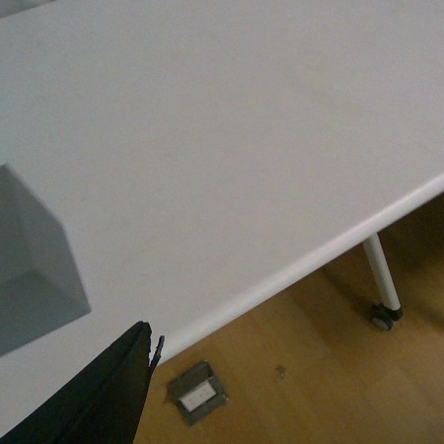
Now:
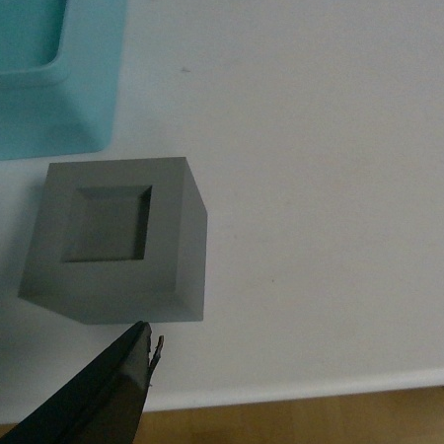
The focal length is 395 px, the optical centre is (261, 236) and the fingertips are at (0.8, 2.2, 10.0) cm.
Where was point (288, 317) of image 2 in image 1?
[170, 273]
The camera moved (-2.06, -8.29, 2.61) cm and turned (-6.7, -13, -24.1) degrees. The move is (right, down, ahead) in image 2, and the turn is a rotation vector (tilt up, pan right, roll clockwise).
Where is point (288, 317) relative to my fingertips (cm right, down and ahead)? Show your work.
Match in image 1: (170, 273)
Lens distortion: small
With the camera's turn undone = (170, 273) rotated by (6.7, 13, 24.1) degrees = (261, 207)
Disparity in y = 207 - 317 = -110 px
Pixels from centre = 207 - 236 = -29 px
Depth = (focal length * move down - pixels from centre * move ahead) / disparity = (395 * (-8.29) - (-29) * 2.61) / (-110) = (-3274.55 - (-75.69)) / (-110) = -3198.86 / (-110) = 29.1 cm
Right of the camera = (x - centre x) * depth / focal length = (288 - 261) * 29.1 / 395 = 2.0 cm
Down from the camera = (y - centre y) * depth / focal length = (317 - 236) * 29.1 / 395 = 6.0 cm
Offset = (right, down, depth) - fingertips = (2.0, 6.0, 29.1) - (0.8, 2.2, 10.0) = (1.2, 3.8, 19.1) cm
If I closed now, would that point be between the fingertips? no
